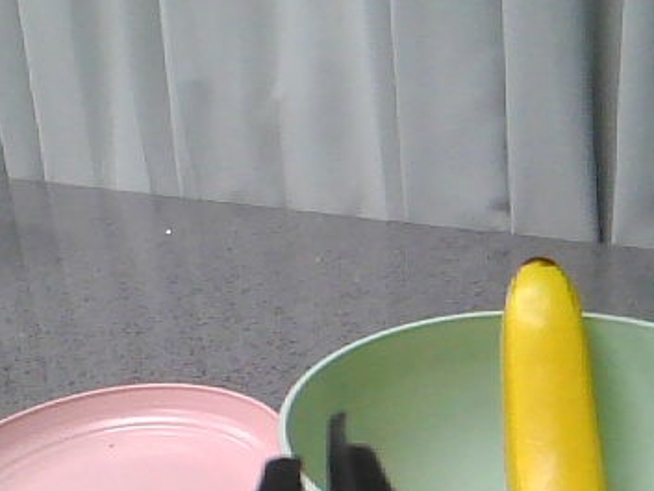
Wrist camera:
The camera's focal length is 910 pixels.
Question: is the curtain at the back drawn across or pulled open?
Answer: drawn across

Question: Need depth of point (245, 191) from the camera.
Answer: 42.0 inches

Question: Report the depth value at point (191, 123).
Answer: 42.5 inches

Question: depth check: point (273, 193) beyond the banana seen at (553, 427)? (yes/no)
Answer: yes

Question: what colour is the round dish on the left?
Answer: light pink

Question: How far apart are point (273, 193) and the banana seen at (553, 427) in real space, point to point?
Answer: 27.3 inches

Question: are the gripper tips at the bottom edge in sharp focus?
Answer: No, the dark gripper tips look blurry.

